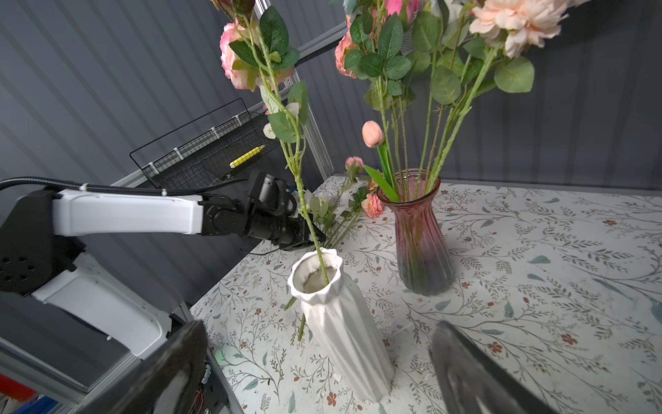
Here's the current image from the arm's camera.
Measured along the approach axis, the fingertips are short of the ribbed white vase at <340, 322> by 12 centimeters.
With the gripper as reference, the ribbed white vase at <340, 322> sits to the right.
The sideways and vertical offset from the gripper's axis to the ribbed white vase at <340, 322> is 3 centimeters to the right and 15 centimeters down.
